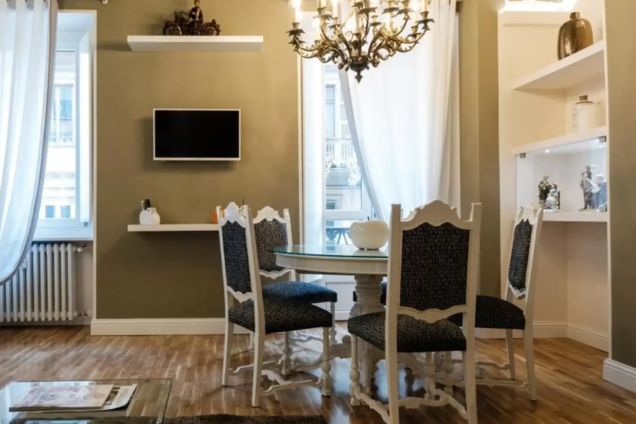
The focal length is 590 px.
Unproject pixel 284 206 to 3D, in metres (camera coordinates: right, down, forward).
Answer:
(-0.29, -0.05, 4.89)

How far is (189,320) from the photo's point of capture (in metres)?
4.73

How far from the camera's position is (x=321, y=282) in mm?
5239

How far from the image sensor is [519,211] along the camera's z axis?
347 cm

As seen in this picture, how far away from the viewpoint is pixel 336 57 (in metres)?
3.36

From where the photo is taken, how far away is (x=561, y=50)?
14.5 feet

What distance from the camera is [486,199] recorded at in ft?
15.6

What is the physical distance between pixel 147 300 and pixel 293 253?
2.14 m

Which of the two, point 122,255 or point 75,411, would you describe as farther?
point 122,255

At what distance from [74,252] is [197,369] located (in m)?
1.87

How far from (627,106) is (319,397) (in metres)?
2.34

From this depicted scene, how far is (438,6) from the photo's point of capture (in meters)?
4.93

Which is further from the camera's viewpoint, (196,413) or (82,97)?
(82,97)

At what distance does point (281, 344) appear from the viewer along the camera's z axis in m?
4.51

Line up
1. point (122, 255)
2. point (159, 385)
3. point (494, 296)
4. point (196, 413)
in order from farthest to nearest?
point (122, 255) > point (494, 296) > point (196, 413) > point (159, 385)

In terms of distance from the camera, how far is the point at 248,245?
9.67 feet

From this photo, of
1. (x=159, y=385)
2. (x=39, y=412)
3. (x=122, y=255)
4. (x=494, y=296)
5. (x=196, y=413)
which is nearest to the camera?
(x=39, y=412)

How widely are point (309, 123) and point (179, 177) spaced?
1.20 metres

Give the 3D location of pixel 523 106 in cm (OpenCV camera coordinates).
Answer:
(156, -82, 480)

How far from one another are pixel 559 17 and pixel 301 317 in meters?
3.27

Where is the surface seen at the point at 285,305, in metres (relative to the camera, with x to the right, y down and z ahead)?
(-0.19, 0.50, 3.15)

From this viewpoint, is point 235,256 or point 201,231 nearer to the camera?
point 235,256

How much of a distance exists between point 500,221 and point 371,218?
1024mm
